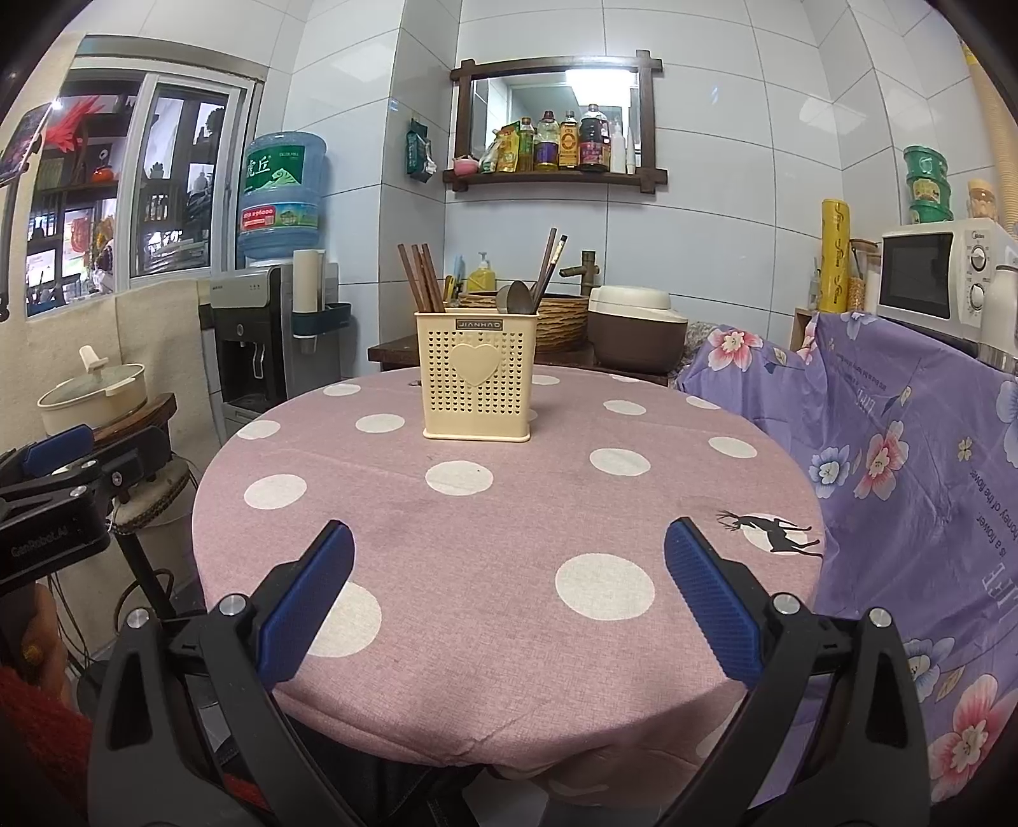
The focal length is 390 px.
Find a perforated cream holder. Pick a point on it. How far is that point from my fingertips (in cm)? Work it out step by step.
Where the fingertips would meet: pixel (511, 519), depth ~ 12.9 cm
Perforated cream holder: pixel (478, 351), depth ~ 44.3 cm
Forward = object depth - fingertip depth = 44.3 - 12.9 = 31.4 cm
Right of the fingertips ~ -3.5 cm
Down from the fingertips ~ -10.5 cm
Distance = sqrt(forward**2 + right**2 + down**2) = sqrt(31.4**2 + (-3.5)**2 + (-10.5)**2) = 33.3 cm
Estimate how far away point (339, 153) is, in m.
0.95
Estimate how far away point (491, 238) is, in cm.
130.6
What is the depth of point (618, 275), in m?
1.22
